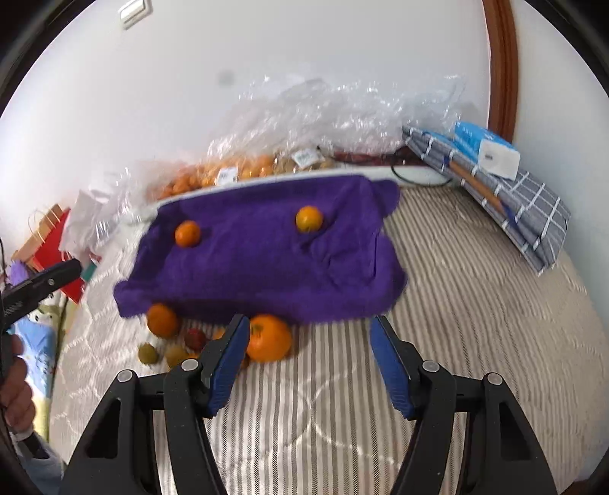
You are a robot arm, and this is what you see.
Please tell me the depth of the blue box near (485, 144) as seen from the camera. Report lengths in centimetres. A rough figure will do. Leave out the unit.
26
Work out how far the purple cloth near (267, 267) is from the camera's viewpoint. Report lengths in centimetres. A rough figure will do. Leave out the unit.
27
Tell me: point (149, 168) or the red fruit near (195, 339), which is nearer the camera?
red fruit near (195, 339)
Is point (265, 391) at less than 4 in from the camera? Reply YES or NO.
NO.
